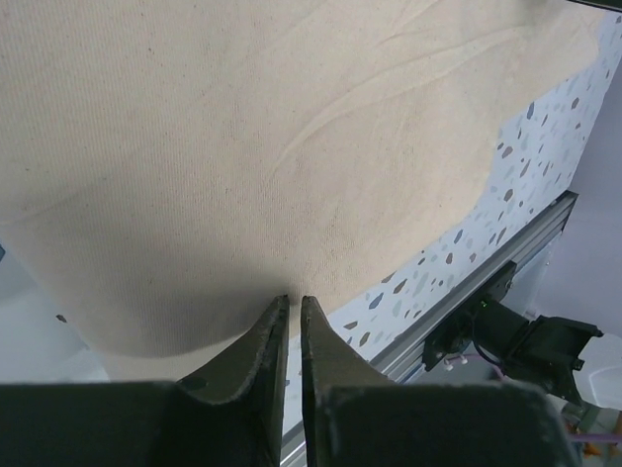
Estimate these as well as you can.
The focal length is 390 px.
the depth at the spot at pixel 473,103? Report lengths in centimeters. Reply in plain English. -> From the lens, the spot at pixel 473,103 is about 18.4 centimeters away.
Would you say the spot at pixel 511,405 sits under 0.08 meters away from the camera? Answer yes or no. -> Yes.
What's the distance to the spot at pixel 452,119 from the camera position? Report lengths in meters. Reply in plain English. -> The spot at pixel 452,119 is at a depth of 0.176 meters.
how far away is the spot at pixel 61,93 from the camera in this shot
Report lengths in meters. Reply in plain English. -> The spot at pixel 61,93 is at a depth of 0.096 meters.
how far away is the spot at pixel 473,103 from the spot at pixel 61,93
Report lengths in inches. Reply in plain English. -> The 3D distance between the spot at pixel 61,93 and the spot at pixel 473,103 comes to 6.6 inches.
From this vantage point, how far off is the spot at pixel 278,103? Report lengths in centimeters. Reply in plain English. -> Relative to the camera, the spot at pixel 278,103 sits at a depth of 12.8 centimeters.
